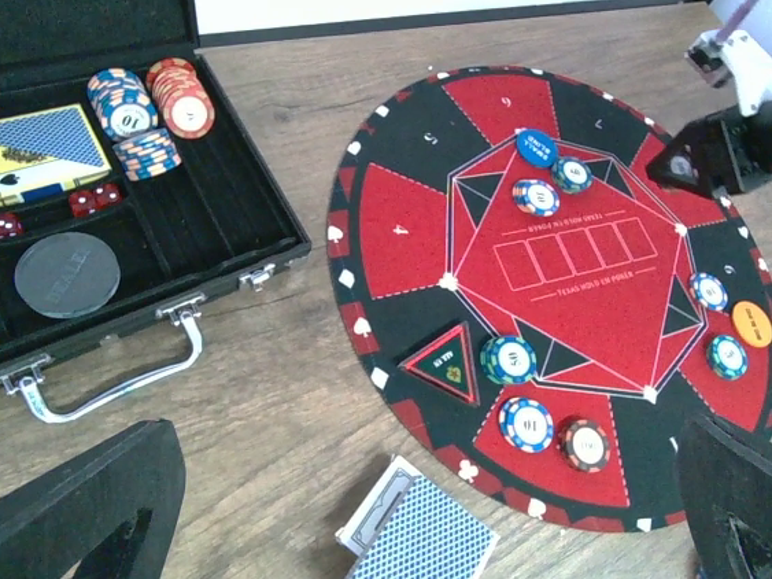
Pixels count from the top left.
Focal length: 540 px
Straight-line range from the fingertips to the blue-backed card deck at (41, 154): forty-one centimetres.
